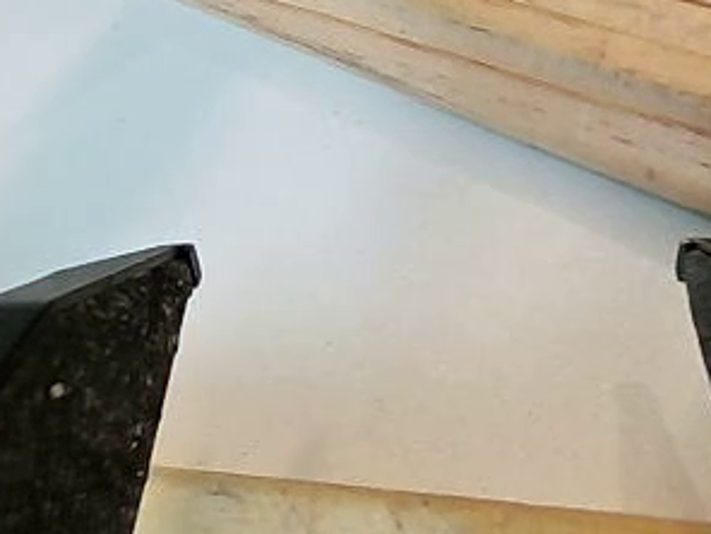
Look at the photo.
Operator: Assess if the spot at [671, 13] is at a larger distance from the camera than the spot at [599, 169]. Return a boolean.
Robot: false
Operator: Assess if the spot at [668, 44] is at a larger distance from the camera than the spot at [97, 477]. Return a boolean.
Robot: true
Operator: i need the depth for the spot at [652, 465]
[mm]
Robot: 109 millimetres
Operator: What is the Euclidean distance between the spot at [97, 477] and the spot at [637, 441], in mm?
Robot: 77 millimetres
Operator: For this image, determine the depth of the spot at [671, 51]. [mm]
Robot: 101 millimetres
